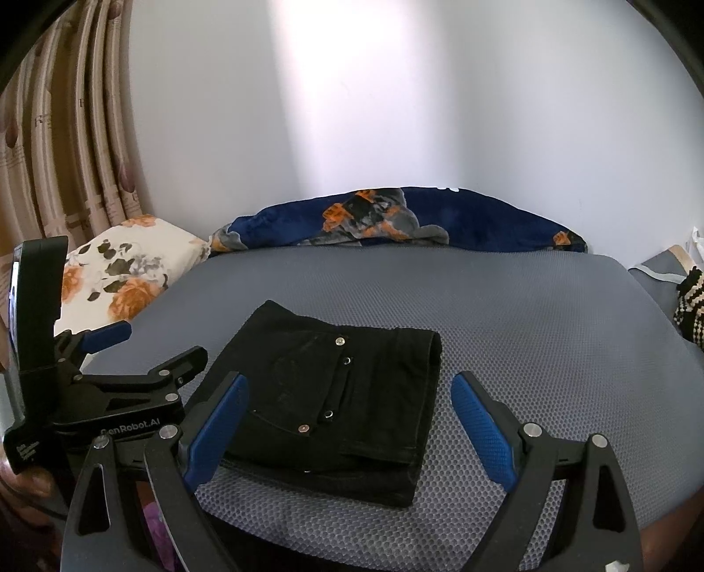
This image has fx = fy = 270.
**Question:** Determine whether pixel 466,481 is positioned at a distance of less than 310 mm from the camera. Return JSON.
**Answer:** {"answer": true}

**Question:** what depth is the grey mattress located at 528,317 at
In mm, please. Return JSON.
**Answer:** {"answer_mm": 343}

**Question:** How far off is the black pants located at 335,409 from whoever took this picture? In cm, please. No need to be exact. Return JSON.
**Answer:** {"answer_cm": 23}

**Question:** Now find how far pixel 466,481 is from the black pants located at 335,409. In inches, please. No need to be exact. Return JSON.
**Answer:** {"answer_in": 5}

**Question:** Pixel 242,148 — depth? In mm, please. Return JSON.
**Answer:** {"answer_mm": 660}

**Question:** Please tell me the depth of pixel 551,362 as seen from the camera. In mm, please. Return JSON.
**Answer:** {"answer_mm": 266}

